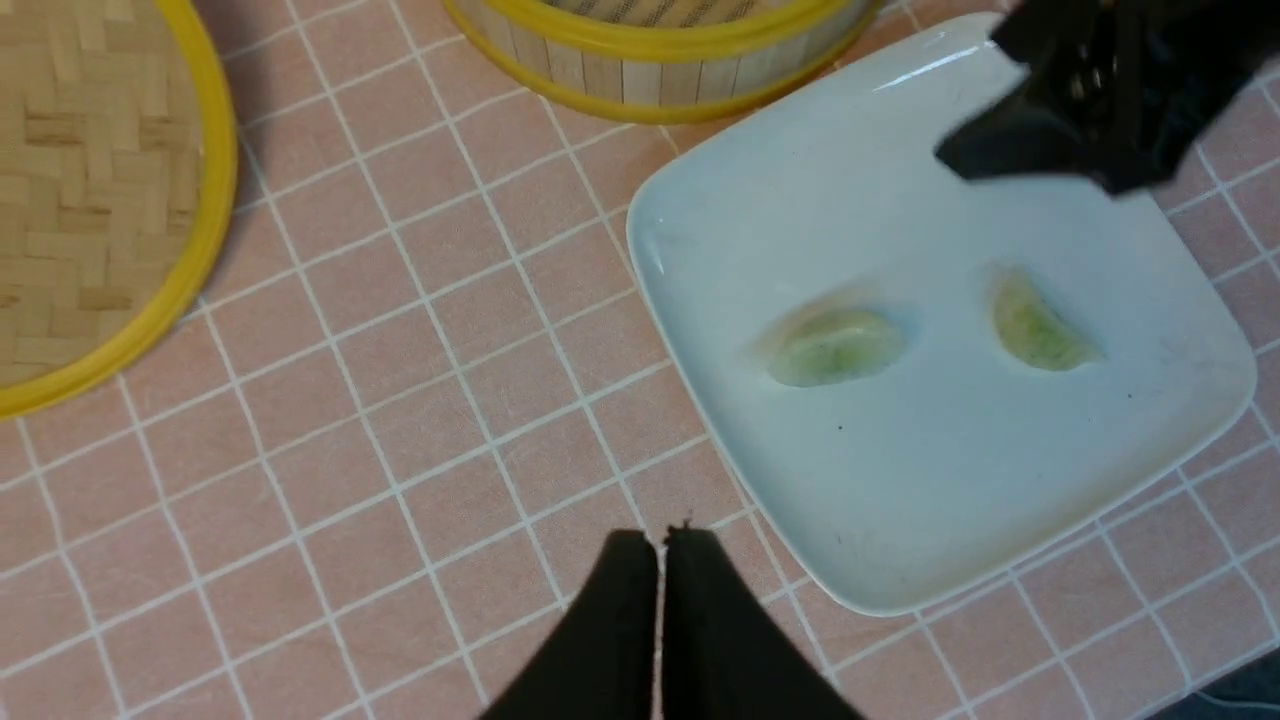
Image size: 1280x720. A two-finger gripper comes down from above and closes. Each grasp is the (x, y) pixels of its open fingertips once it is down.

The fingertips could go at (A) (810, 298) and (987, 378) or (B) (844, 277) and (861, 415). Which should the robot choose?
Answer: B

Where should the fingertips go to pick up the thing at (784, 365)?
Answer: [[754, 306], [928, 391]]

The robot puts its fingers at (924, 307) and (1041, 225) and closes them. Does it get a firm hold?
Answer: No

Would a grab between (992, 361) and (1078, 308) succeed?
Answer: Yes

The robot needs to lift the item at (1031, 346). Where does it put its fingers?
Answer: [[982, 381], [1099, 305]]

